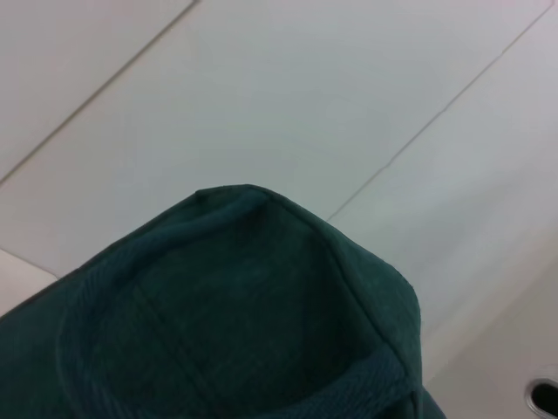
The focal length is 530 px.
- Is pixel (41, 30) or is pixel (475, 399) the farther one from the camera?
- Pixel (475, 399)
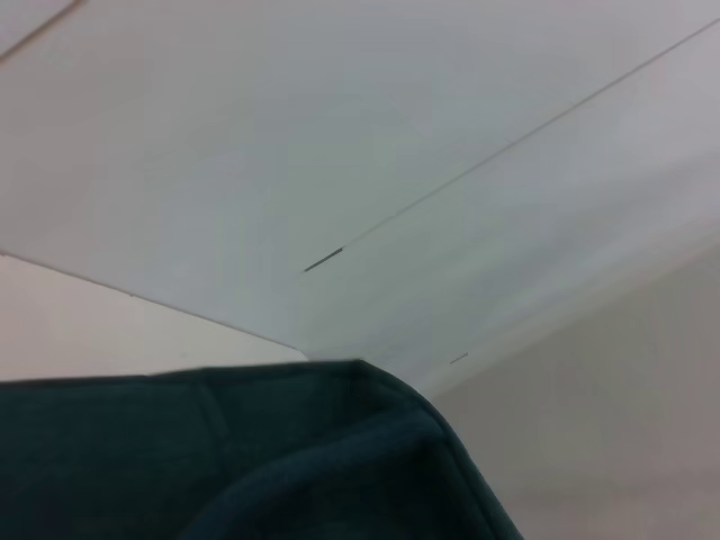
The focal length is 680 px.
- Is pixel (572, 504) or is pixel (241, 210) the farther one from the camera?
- Pixel (572, 504)
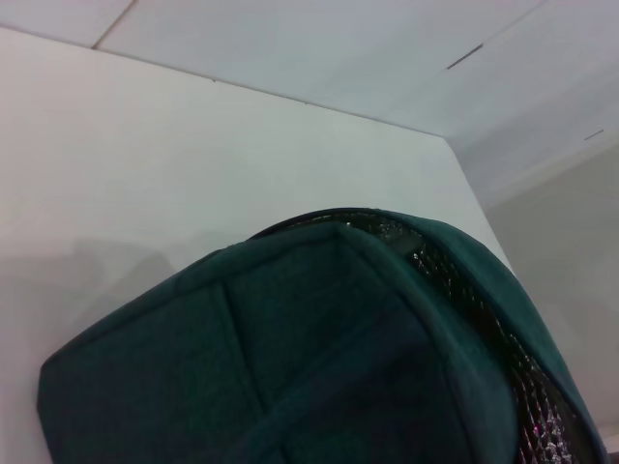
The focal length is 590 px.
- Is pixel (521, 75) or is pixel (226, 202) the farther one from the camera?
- Pixel (521, 75)
